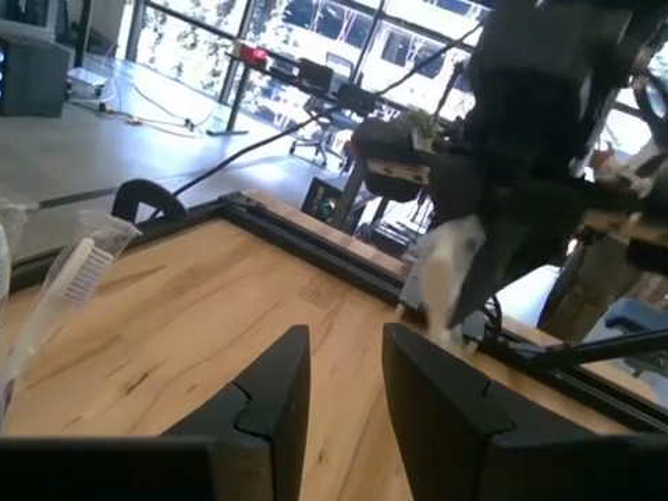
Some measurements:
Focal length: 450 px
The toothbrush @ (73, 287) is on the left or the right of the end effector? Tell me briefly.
Easy: left.
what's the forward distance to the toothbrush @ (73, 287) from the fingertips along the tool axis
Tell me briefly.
That'd be 8.3cm.
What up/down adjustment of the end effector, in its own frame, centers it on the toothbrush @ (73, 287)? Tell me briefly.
It's 2.5cm down.
